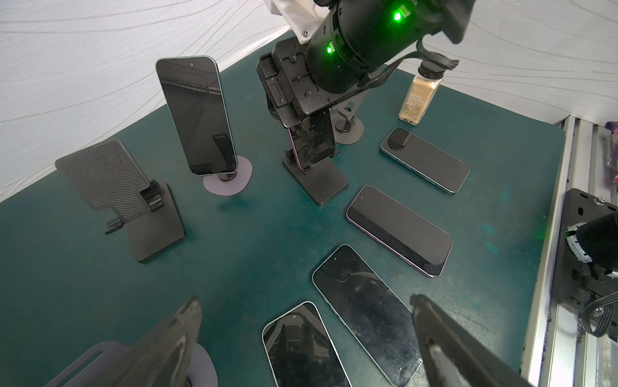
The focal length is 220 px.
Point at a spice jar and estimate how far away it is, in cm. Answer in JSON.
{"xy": [420, 96], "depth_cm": 40.0}
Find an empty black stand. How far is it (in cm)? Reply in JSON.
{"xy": [110, 181], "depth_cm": 26.9}
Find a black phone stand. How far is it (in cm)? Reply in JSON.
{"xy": [320, 182], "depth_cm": 37.0}
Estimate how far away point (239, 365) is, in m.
0.247
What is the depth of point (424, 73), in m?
0.373
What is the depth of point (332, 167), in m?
0.386
